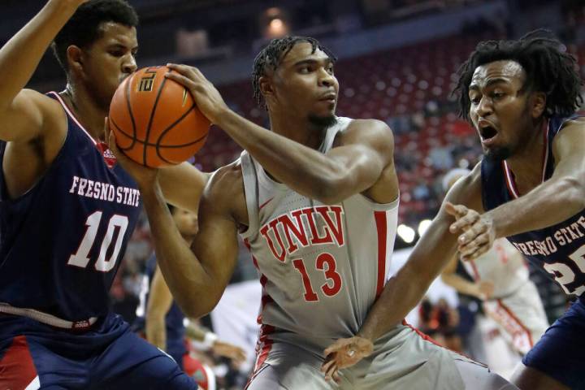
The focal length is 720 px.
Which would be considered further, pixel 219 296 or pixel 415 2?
pixel 415 2

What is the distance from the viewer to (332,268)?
2971 millimetres

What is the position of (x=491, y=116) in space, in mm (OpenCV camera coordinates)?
(869, -343, 3166)

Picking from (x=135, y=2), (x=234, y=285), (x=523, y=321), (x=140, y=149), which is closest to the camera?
(x=140, y=149)

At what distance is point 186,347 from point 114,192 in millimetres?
3086

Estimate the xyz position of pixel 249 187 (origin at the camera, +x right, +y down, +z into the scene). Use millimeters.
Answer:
(-182, -33, 3082)

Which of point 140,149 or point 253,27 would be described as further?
point 253,27

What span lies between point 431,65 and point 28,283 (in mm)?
16890

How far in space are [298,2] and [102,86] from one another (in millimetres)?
18956

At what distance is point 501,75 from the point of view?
10.6 feet

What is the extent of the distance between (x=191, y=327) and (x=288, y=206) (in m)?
3.81

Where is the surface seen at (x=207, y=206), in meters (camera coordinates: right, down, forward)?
(-0.37, 0.05, 3.12)

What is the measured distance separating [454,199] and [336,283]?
787 mm

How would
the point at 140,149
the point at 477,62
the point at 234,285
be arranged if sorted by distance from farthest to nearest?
the point at 234,285 > the point at 477,62 > the point at 140,149

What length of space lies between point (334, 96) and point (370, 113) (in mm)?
14500

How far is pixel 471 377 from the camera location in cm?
284

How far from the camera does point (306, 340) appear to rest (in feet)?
9.84

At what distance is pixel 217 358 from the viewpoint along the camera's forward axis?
8734 mm

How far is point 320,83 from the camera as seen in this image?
3.10 meters

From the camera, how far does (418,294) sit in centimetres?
309

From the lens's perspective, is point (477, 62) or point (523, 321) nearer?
point (477, 62)

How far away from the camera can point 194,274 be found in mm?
2936

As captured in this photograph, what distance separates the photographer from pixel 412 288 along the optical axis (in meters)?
3.09
